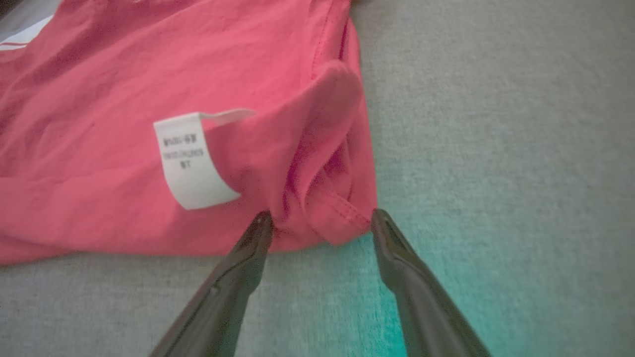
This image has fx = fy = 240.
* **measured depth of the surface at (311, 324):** 104mm
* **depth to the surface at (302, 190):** 98mm
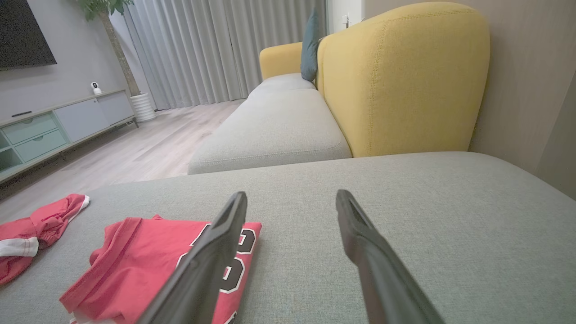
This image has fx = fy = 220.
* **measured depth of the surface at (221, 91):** 3731mm
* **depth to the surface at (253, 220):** 353mm
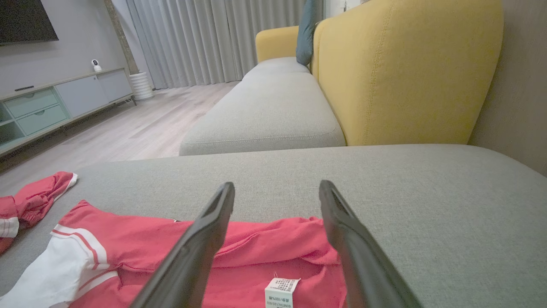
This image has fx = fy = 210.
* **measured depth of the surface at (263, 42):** 2539mm
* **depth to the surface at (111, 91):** 2460mm
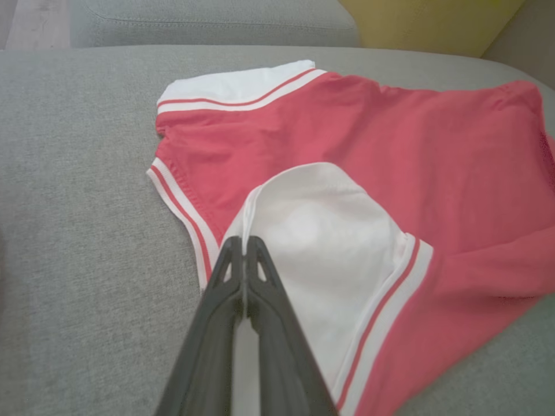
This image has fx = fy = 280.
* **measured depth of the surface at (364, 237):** 154mm
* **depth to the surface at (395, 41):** 630mm
